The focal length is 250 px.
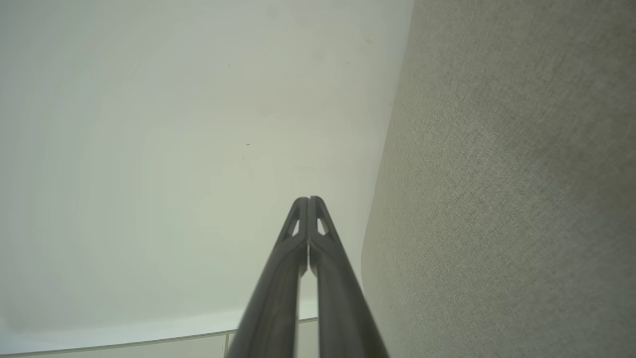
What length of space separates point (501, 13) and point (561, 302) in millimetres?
170

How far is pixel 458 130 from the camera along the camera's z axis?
0.636 ft

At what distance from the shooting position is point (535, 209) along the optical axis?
0.437 ft

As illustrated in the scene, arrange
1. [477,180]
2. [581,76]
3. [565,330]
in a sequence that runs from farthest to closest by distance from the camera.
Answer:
[477,180] → [565,330] → [581,76]

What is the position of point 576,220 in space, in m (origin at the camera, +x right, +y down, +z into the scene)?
(0.126, 0.011, 0.112)

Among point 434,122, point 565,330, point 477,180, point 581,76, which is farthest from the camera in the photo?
point 434,122

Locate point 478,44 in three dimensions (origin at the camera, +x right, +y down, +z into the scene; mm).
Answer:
(111, -106, 163)

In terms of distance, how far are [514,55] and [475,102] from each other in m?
0.039

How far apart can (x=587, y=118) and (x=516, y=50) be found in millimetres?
58

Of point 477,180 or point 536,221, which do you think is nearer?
point 536,221

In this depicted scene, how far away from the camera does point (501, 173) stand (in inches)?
6.10

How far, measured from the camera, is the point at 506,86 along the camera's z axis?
14.3cm

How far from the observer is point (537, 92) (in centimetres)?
12.4

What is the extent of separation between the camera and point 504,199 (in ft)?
0.509

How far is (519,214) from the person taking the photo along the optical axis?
0.145m

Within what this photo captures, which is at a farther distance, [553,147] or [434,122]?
[434,122]

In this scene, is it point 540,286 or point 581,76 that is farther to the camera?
point 540,286

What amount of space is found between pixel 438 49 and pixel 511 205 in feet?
0.492

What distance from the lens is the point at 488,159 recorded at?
16.5 cm

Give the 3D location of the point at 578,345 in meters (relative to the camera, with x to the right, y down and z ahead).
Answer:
(0.136, 0.077, 0.117)

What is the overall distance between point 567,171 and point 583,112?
2.8 centimetres

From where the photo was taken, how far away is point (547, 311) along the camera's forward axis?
13.3 centimetres

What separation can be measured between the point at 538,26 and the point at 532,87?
0.030m
